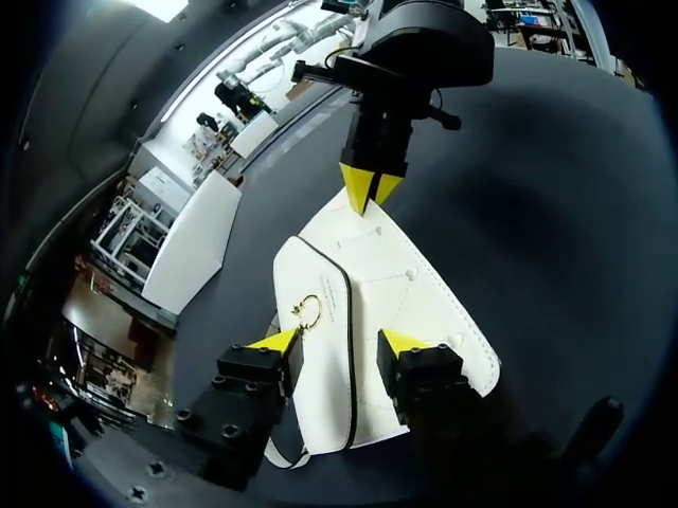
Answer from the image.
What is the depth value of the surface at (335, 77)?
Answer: The surface at (335, 77) sits about 12.0 cm away.
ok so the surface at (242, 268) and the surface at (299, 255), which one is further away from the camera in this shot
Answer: The more distant is the surface at (242, 268).
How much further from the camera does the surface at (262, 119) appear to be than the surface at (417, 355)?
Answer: The surface at (262, 119) is farther by 122.4 cm.
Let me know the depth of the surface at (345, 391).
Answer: Depth: 11.1 cm.
